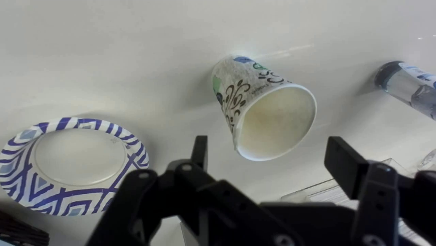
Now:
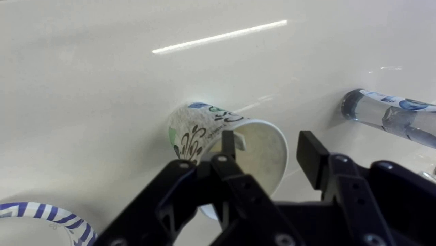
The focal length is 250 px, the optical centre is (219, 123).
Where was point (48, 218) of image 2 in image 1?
[115, 135]
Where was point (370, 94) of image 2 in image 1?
[408, 68]
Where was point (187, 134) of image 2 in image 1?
[232, 86]
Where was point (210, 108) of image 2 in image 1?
[254, 65]
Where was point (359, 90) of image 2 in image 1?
[398, 62]
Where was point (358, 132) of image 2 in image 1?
[386, 103]
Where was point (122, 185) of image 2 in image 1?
[168, 117]
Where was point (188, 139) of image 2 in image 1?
[233, 91]
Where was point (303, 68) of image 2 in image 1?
[348, 33]
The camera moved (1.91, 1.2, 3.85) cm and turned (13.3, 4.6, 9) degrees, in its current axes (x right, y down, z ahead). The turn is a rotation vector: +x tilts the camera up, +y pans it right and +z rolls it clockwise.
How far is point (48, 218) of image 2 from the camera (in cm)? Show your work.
Same point in image 1: (115, 135)
Lens distortion: small
Corrected for the turn = (115, 135) rotated by (-13.3, -4.6, -9) degrees = (93, 216)
Shift in x = 93 - 48 = 45 px
Pixels from centre = 93 - 219 = -126 px
Depth = (focal length * move right - pixels from centre * move ahead) / shift = (250 * 1.91 - (-126) * 3.85) / 45 = (477.5 - (-485.1)) / 45 = 962.6 / 45 = 21.4 cm
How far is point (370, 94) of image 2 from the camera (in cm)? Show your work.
Same point in image 1: (408, 68)
Lens distortion: small
Corrected for the turn = (408, 68) rotated by (-13.3, -4.6, -9) degrees = (367, 103)
Shift in y = 103 - 94 = 9 px, too small to triangulate
Depth by eye ~ 38.1 cm
